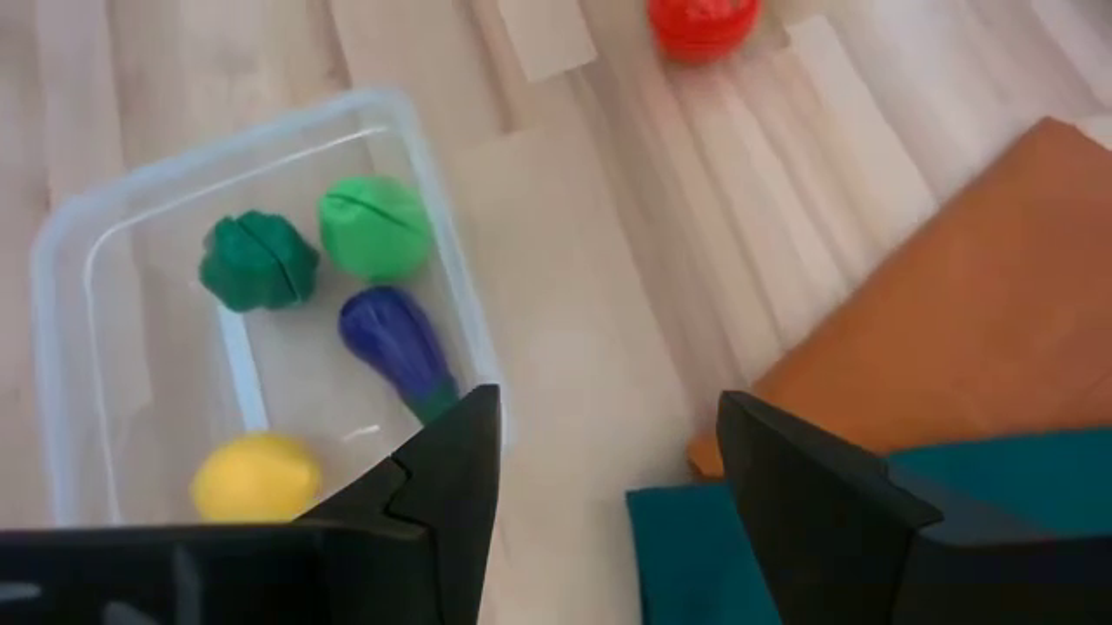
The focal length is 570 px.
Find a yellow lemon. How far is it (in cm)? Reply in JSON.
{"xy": [256, 480], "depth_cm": 22.4}
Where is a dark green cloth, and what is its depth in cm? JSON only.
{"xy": [1032, 474], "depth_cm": 21.7}
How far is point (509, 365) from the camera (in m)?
0.27
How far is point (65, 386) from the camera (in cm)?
21.6
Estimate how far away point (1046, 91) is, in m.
0.28
